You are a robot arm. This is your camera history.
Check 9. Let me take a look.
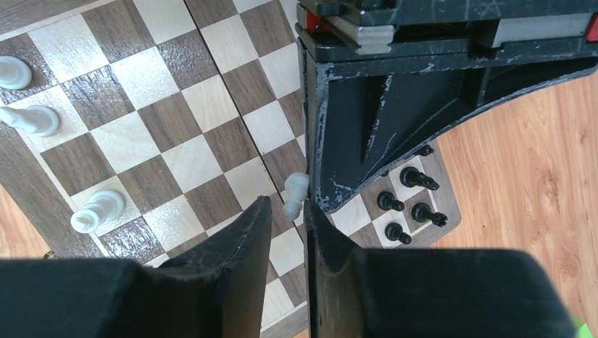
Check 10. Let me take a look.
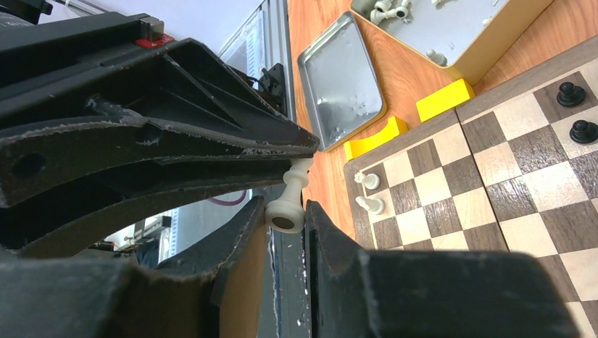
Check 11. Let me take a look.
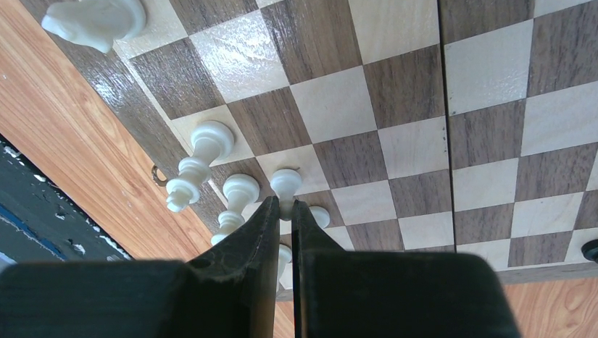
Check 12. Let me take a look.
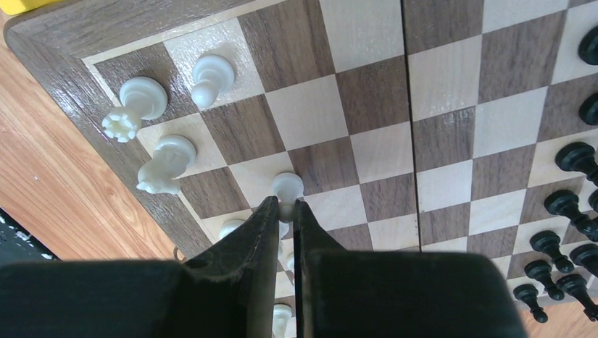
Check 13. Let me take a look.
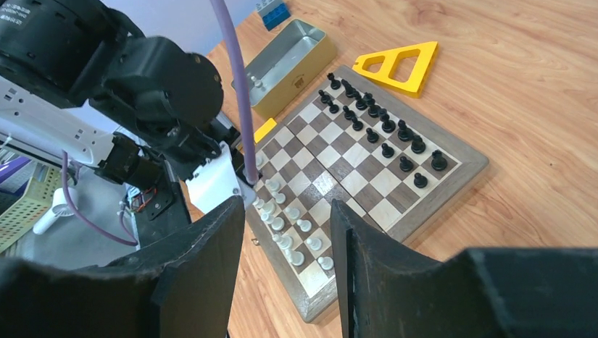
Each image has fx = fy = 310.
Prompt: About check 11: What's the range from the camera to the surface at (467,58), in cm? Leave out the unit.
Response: 11.2

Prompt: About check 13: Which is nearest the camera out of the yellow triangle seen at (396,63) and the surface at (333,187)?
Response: surface at (333,187)

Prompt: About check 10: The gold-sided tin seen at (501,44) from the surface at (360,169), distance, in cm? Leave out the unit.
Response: 18.3

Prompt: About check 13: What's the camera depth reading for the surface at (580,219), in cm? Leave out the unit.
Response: 30.8

